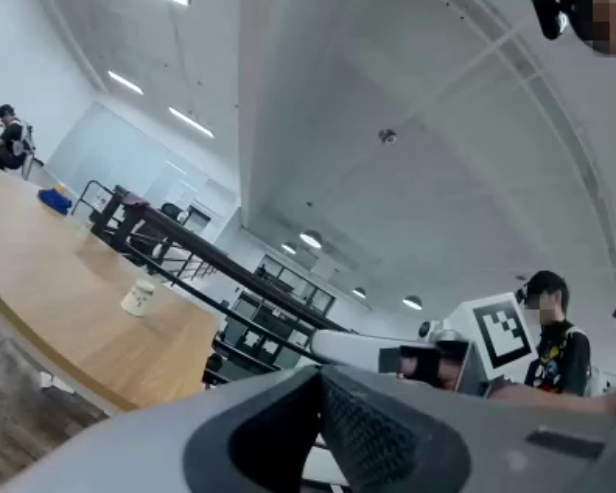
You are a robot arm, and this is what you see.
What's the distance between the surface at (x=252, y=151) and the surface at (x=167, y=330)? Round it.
2.4 m
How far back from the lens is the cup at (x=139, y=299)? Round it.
0.6 m
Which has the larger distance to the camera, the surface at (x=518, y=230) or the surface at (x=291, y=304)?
The surface at (x=518, y=230)
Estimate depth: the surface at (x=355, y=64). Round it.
2.4 m
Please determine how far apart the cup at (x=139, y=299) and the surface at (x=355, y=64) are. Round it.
3.1 m
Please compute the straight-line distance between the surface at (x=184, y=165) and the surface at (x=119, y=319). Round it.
6.0 m
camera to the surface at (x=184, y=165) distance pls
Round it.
5.4 m
